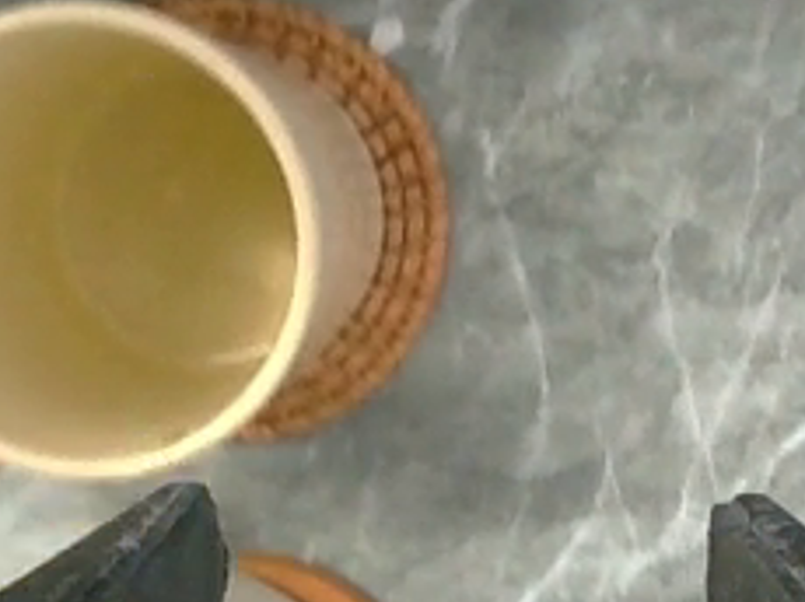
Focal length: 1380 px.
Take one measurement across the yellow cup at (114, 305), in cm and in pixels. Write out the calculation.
Actual size ≈ 7.9 cm
Edge pixels: (110, 4), (117, 476)
Apparent size = √((117 - 110)² + (476 - 4)²) = 472 px
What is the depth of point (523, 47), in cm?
32.3
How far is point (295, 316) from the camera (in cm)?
23.1
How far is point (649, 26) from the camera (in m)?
0.32
